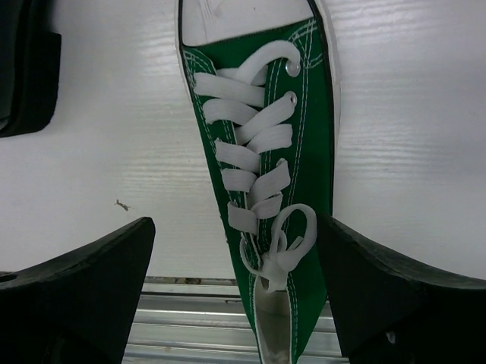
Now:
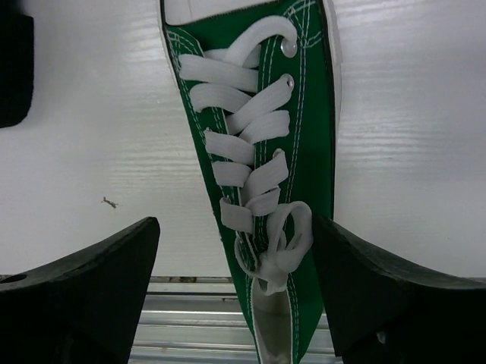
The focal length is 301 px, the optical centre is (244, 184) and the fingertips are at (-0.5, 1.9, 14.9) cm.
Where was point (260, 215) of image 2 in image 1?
[263, 218]
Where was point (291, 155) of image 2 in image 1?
[293, 164]
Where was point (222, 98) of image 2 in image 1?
[232, 112]
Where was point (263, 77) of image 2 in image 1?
[269, 94]
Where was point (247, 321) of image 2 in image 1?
[249, 318]
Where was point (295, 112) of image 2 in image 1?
[297, 125]
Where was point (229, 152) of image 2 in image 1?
[237, 161]
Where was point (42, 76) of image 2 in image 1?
[66, 87]
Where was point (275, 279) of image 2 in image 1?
[276, 277]
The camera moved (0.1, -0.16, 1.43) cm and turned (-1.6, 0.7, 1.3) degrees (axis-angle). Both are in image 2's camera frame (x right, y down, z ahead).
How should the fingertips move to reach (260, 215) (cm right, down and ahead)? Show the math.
Same point in image 1: (263, 218)
Lens distortion: small
Without the rotation = (263, 218) rotated by (1.6, -0.7, -1.3) degrees = (260, 209)
Disparity in y = 209 - 215 = -6 px, too small to triangulate
Depth by eye ≈ 13.4 cm
Right of the camera = (x - centre x) × depth / focal length = (260 - 244) × 13.4 / 301 = 0.7 cm
Down from the camera = (y - centre y) × depth / focal length = (215 - 184) × 13.4 / 301 = 1.4 cm
From the fingertips = (right, down, depth) - fingertips = (0.7, 1.4, 13.4) - (-0.5, 1.9, 14.9) = (1.2, -0.5, -1.5) cm
If I closed now, would that point be between the fingertips? maybe
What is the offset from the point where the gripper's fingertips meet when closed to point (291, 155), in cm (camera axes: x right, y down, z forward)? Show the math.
Same point in image 1: (293, 164)
Lens distortion: small
Without the rotation = (293, 164) rotated by (1.6, -0.7, -1.3) degrees = (289, 155)
Disparity in x = 289 - 291 = -2 px, too small to triangulate
Depth by eye ≈ 15.2 cm
Right of the camera = (x - centre x) × depth / focal length = (291 - 244) × 15.2 / 301 = 2.4 cm
Down from the camera = (y - centre y) × depth / focal length = (155 - 184) × 15.2 / 301 = -1.5 cm
From the fingertips = (right, down, depth) - fingertips = (2.4, -1.5, 15.2) - (-0.5, 1.9, 14.9) = (2.9, -3.4, 0.3) cm
If I closed now, would that point be between the fingertips? no
